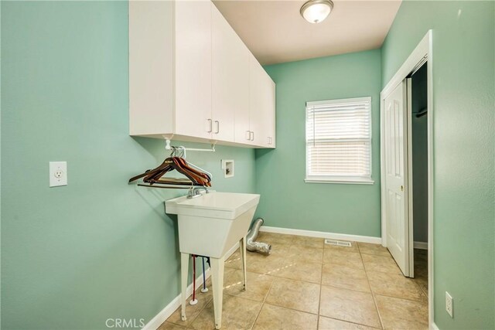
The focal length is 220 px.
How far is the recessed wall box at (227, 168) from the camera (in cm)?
268.6
